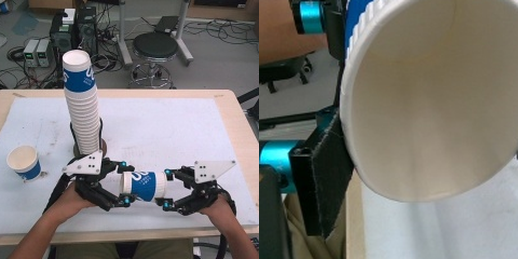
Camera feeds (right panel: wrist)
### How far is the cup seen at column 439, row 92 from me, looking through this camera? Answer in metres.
It's about 0.143 metres away.

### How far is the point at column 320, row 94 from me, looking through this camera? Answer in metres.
It's about 1.809 metres away.

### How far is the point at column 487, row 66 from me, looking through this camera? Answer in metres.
It's about 0.110 metres away.

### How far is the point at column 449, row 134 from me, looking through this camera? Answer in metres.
It's about 0.135 metres away.

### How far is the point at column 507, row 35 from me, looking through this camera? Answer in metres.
It's about 0.091 metres away.

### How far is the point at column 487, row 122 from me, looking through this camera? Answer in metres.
It's about 0.120 metres away.

